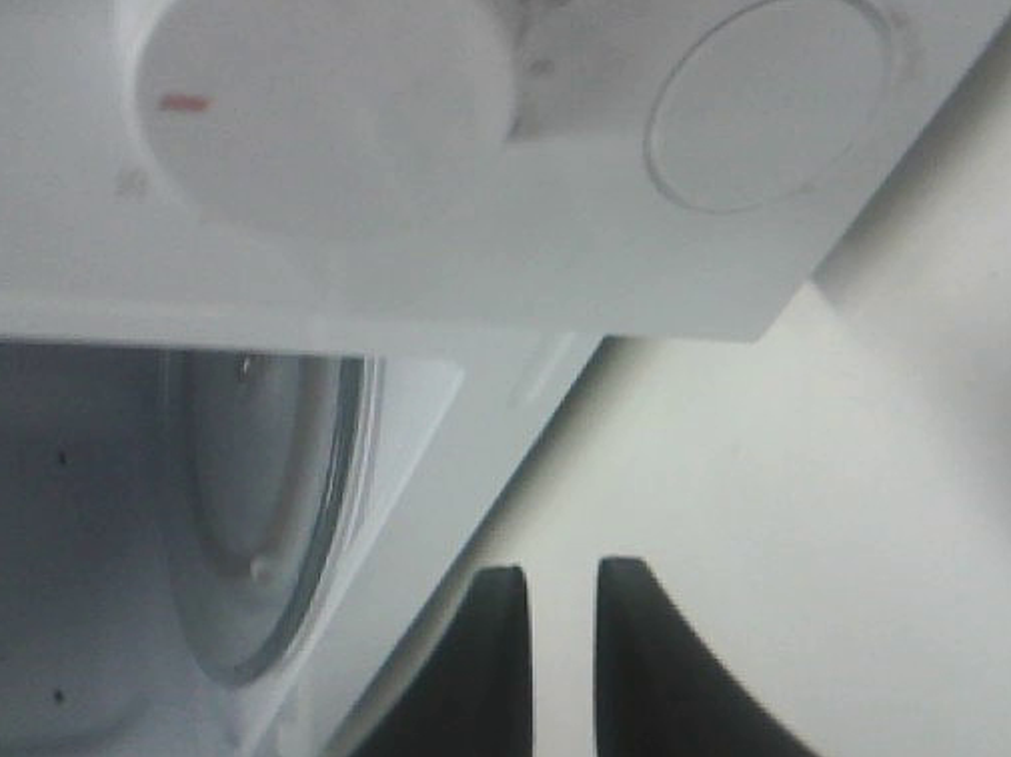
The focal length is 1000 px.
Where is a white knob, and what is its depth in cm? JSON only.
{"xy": [317, 65], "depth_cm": 9.1}
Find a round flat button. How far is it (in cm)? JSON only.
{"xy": [767, 99], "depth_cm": 13.1}
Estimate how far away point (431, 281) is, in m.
0.138
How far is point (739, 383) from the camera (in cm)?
20.3
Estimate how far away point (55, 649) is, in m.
0.417
